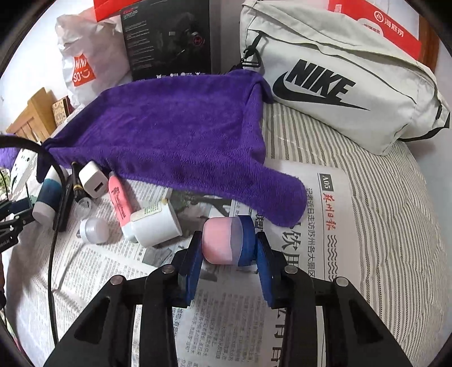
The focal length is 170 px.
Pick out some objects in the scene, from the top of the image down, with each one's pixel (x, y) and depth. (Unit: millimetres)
purple towel: [202, 134]; 193 mm
white power adapter: [93, 181]; 138 mm
pink marker: [123, 211]; 128 mm

